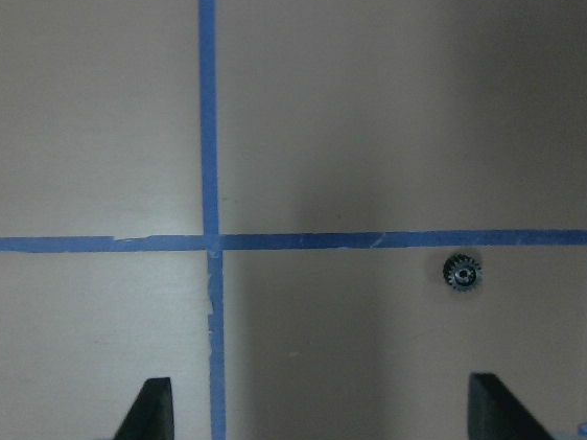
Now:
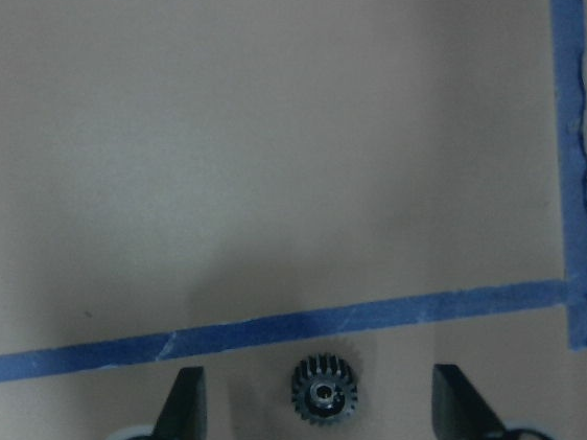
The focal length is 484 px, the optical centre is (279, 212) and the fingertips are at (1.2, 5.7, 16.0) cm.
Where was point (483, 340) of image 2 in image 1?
[549, 259]
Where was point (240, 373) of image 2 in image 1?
[416, 260]
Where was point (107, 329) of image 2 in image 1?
[346, 226]
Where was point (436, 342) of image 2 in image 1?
[524, 257]
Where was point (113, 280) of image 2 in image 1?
[355, 198]
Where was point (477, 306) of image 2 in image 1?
[549, 240]
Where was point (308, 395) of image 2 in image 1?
[454, 275]
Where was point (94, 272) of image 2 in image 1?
[345, 191]
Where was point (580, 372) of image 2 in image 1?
out of view
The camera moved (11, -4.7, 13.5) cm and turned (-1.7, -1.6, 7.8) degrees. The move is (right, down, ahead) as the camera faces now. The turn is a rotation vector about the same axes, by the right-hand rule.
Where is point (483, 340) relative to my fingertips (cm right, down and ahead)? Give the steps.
In image 1: (549, 259)
Lens distortion: small
Corrected for the turn = (549, 259) rotated by (1.7, 1.6, -7.8) degrees = (570, 207)
Disparity in y = 207 − 340 = -133 px
Pixels from centre = 207 − 212 = -5 px
Depth = (focal length × move down − pixels from centre × move ahead) ÷ disparity = (484 × (-4.7) − (-5) × 13.5) ÷ (-133) = (-2274.8 − (-67.5)) ÷ (-133) = -2207.3 ÷ (-133) = 16.6 cm
Right of the camera = (x − centre x) × depth ÷ focal length = (483 − 279) × 16.6 ÷ 484 = 7.0 cm
Down from the camera = (y − centre y) × depth ÷ focal length = (340 − 212) × 16.6 ÷ 484 = 4.4 cm
Offset = (right, down, depth) − fingertips = (7.0, 4.4, 16.6) − (1.2, 5.7, 16.0) = (5.8, -1.3, 0.6) cm
Between the fingers? no
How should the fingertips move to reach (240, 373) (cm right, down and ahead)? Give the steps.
In image 1: (416, 260)
Lens distortion: small
Corrected for the turn = (416, 260) rotated by (1.7, 1.6, -7.8) degrees = (435, 226)
Disparity in x = 435 − 240 = 195 px
Pixels from centre = 435 − 279 = 156 px
Depth = (focal length × move right − pixels from centre × move ahead) ÷ disparity = (484 × 11 − 156 × 13.5) ÷ 195 = (5324 − 2106) ÷ 195 = 3218 ÷ 195 = 16.5 cm
Right of the camera = (x − centre x) × depth ÷ focal length = (240 − 279) × 16.5 ÷ 484 = -1.3 cm
Down from the camera = (y − centre y) × depth ÷ focal length = (373 − 212) × 16.5 ÷ 484 = 5.5 cm
Offset = (right, down, depth) − fingertips = (-1.3, 5.5, 16.5) − (1.2, 5.7, 16.0) = (-2.5, -0.2, 0.5) cm
Between the fingers? maybe
